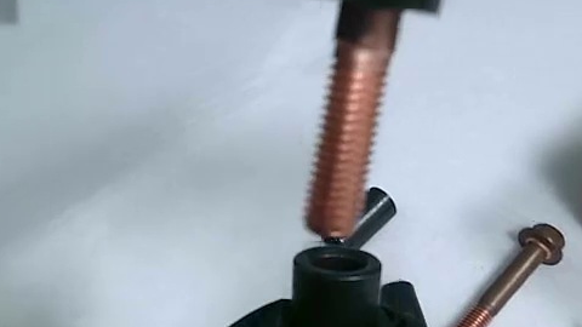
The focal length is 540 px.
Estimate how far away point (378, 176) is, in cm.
28.4
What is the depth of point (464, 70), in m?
0.331
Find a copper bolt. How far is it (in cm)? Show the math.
Pixel: (366, 34)
Edge pixels: (331, 236), (370, 9)
Apparent span = √((370 − 331)² + (236 − 9)²) = 230 px
Physical span ≈ 3.6 cm
Depth = focal length × physical span / apparent span = 540 × 3.6 / 230 = 8.5 cm
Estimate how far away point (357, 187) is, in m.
0.088
